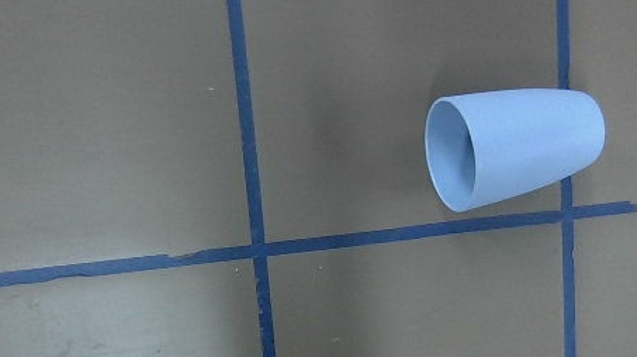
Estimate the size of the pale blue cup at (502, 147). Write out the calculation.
True span ≈ 12.1 cm
Edge pixels: (426, 158), (603, 133)
Apparent span = √((603 - 426)² + (158 - 133)²) = 179 px
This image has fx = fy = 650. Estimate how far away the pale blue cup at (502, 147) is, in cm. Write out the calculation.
Depth = focal length · true span / apparent span = 650 · 12.1 / 179 = 43.9 cm
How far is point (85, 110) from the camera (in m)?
0.420
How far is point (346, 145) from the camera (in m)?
0.473
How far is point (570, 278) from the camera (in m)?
0.536
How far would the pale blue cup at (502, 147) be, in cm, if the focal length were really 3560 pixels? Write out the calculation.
Depth = focal length · true span / apparent span = 3560 · 12.1 / 179 = 240.6 cm
